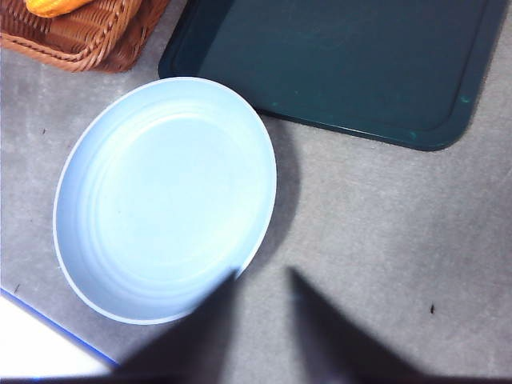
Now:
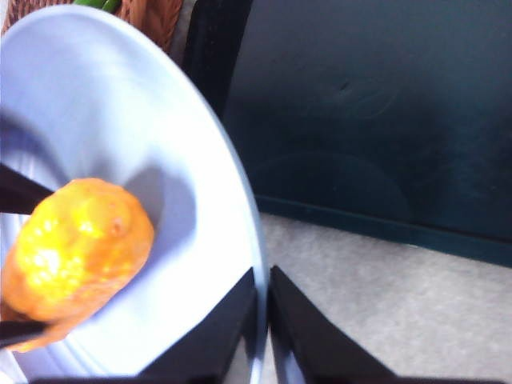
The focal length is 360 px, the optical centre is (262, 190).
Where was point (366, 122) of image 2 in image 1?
[327, 51]
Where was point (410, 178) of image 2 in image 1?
[349, 88]
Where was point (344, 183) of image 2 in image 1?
[304, 89]
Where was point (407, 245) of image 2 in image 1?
[339, 132]
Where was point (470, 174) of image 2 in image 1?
[386, 88]
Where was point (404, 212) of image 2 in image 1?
[341, 109]
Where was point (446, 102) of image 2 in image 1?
[381, 45]
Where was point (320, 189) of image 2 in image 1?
[286, 91]
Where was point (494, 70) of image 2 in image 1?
[412, 31]
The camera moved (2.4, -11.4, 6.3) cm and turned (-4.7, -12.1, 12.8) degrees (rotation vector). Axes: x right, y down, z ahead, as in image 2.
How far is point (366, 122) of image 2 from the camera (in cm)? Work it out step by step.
In image 1: (327, 51)
Lens distortion: small
With the camera's turn undone = (327, 51) rotated by (4.7, 12.1, -12.8) degrees = (373, -14)
Shift in y = -14 - 122 = -136 px
Pixels from centre = -14 - 190 = -204 px
Depth = (focal length * move down - pixels from centre * move ahead) / shift = (360 * (-11.4) - (-204) * 6.3) / (-136) = (-4104 - (-1285.2)) / (-136) = -2818.8 / (-136) = 20.7 cm
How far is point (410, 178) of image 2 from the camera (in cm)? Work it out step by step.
In image 1: (349, 88)
Lens distortion: small
With the camera's turn undone = (349, 88) rotated by (4.7, 12.1, -12.8) degrees = (407, 19)
Shift in y = 19 - 178 = -159 px
Pixels from centre = 19 - 190 = -171 px
Depth = (focal length * move down - pixels from centre * move ahead) / shift = (360 * (-11.4) - (-171) * 6.3) / (-159) = (-4104 - (-1077.3)) / (-159) = -3026.7 / (-159) = 19.0 cm
